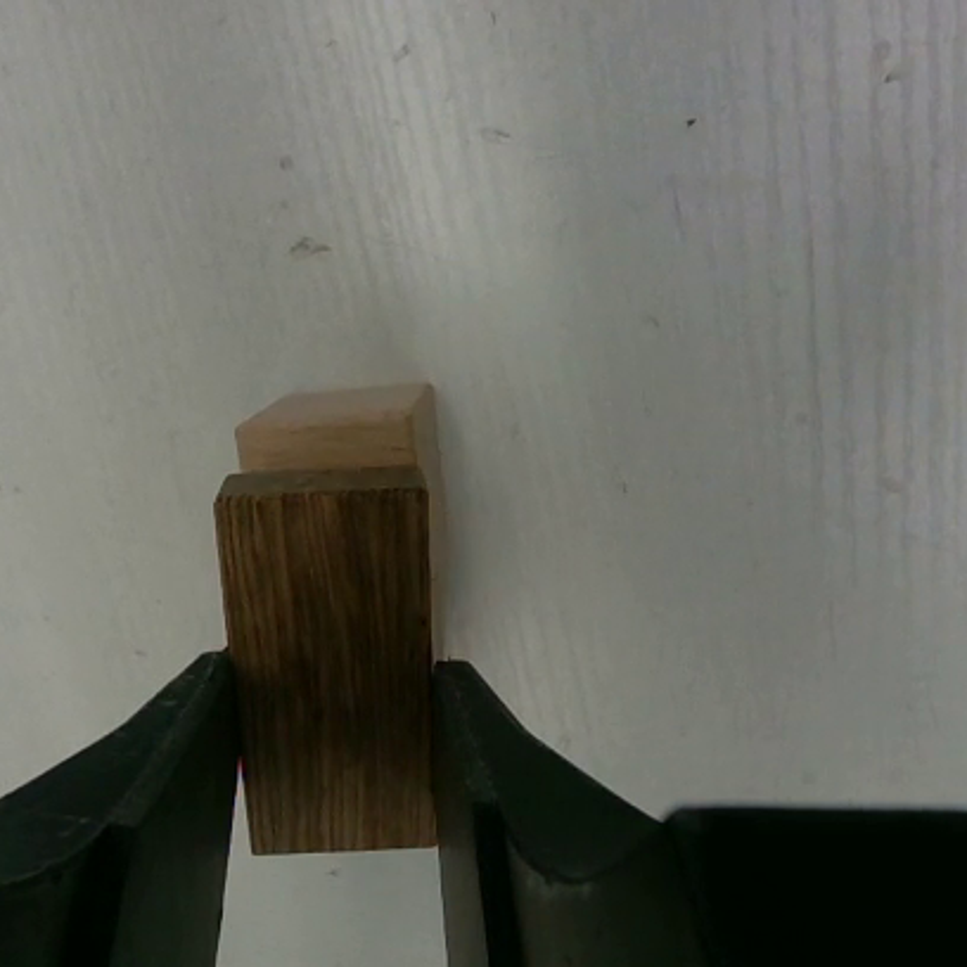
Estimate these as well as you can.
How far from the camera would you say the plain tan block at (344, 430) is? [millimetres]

Roughly 144 millimetres.

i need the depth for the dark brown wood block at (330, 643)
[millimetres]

Approximately 131 millimetres.

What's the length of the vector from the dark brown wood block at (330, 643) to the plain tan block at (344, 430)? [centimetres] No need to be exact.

It's about 3 centimetres.

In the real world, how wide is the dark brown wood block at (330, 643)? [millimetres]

Best guess: 28 millimetres.

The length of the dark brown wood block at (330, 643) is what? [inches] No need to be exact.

2 inches, roughly.

